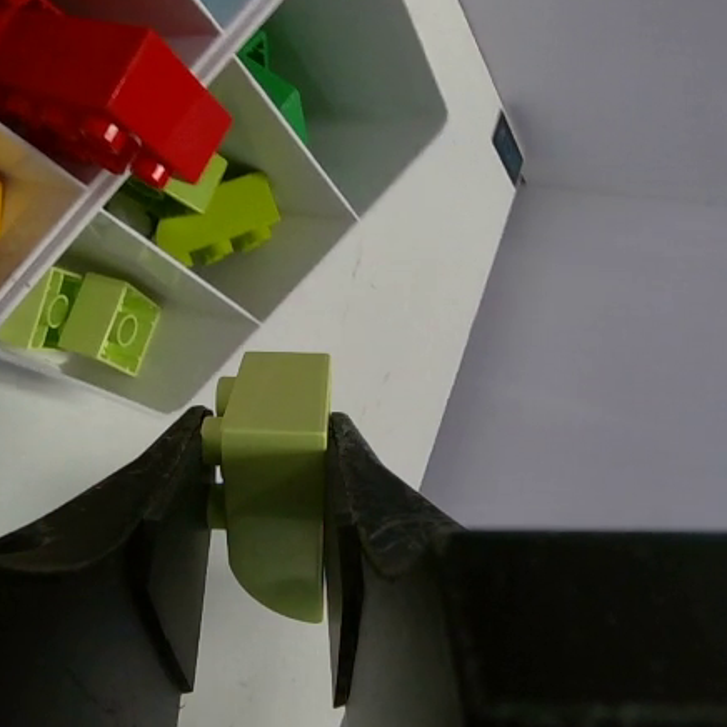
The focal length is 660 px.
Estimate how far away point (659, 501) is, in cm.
64.3
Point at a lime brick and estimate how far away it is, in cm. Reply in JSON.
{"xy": [275, 512], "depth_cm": 13.1}
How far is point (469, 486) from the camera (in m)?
0.736
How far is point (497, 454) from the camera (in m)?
0.729
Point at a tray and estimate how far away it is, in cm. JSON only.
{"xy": [439, 104], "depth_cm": 23.7}
